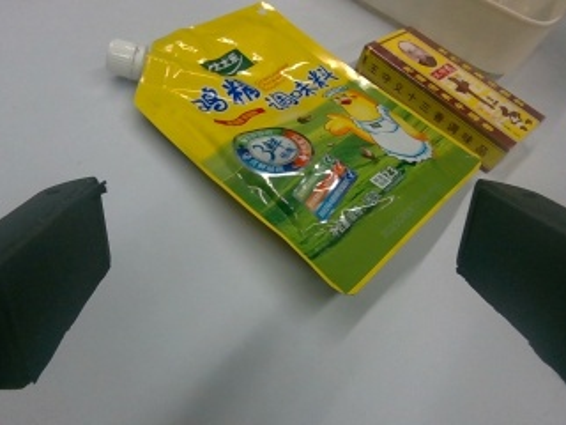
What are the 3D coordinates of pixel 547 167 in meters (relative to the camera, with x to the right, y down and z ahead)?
(0.185, -0.032, 0.279)

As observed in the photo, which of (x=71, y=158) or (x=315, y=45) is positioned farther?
(x=315, y=45)

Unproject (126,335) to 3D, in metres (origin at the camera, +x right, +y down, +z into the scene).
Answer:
(-0.063, 0.049, 0.150)

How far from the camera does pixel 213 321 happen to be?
16.2 centimetres

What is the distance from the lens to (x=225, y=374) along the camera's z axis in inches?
5.93

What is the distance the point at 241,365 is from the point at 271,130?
0.12 meters

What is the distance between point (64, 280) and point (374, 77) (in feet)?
0.86

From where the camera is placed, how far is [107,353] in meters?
0.14

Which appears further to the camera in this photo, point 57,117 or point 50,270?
point 57,117

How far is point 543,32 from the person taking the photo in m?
0.29

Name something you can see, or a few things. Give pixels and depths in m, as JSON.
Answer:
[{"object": "box", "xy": [453, 92], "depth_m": 0.264}, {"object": "tray", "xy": [494, 27], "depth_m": 0.298}, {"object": "pouch", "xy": [301, 149], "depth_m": 0.202}]

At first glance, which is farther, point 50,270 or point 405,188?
point 405,188

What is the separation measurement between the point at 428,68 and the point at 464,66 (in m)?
0.03

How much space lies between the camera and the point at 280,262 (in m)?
0.18

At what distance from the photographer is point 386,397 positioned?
0.527ft

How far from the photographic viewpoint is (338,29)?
1.077 feet

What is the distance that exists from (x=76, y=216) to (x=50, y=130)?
0.508 feet

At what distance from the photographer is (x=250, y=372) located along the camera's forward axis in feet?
0.50
